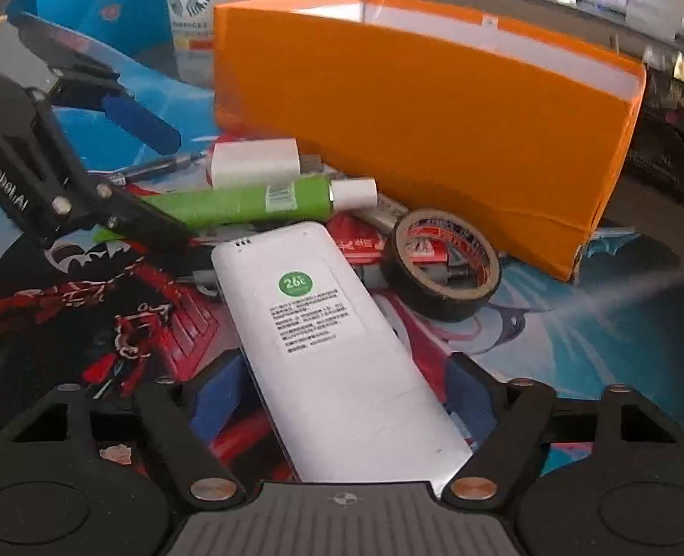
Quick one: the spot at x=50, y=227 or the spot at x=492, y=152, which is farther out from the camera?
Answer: the spot at x=492, y=152
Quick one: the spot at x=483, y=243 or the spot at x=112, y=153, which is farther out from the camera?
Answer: the spot at x=112, y=153
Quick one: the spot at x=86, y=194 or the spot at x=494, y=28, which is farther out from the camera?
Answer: the spot at x=494, y=28
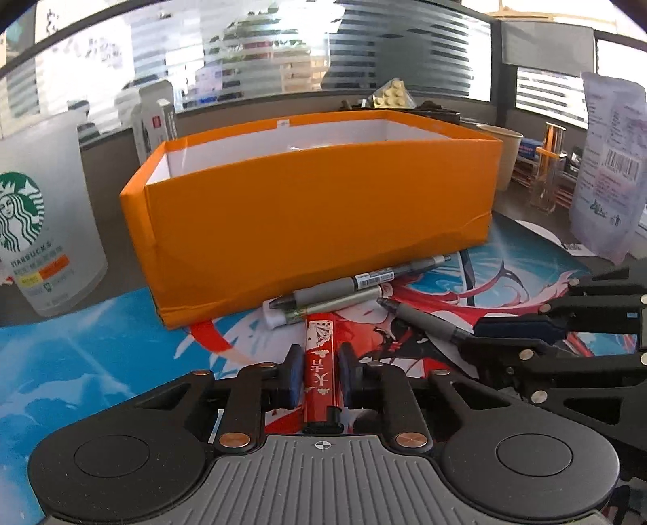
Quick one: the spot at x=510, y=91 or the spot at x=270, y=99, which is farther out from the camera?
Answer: the spot at x=510, y=91
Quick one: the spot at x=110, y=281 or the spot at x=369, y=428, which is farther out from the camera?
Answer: the spot at x=110, y=281
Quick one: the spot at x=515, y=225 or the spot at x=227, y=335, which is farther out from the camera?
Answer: the spot at x=515, y=225
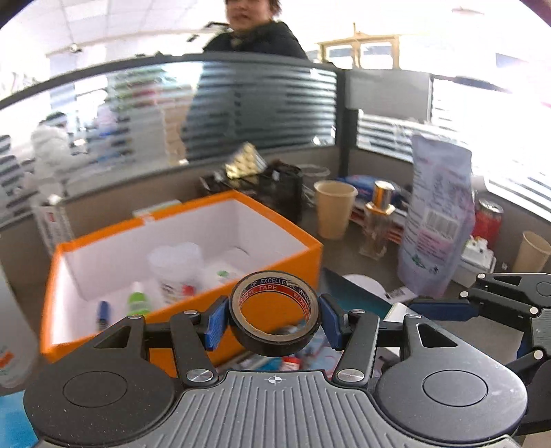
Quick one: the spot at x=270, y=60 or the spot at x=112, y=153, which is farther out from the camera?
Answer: the spot at x=270, y=60
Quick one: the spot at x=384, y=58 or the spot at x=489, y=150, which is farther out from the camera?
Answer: the spot at x=384, y=58
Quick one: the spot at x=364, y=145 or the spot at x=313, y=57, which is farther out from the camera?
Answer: the spot at x=313, y=57
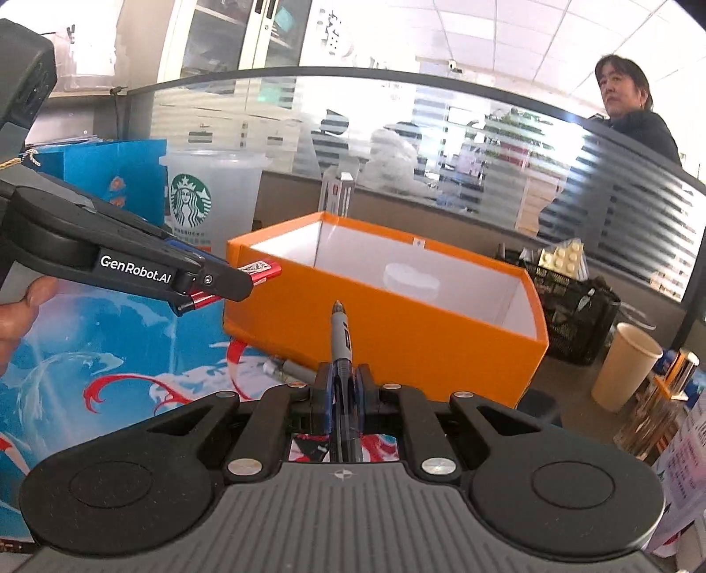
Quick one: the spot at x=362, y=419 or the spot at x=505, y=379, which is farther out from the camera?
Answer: the spot at x=505, y=379
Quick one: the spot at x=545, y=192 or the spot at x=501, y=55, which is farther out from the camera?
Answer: the spot at x=501, y=55
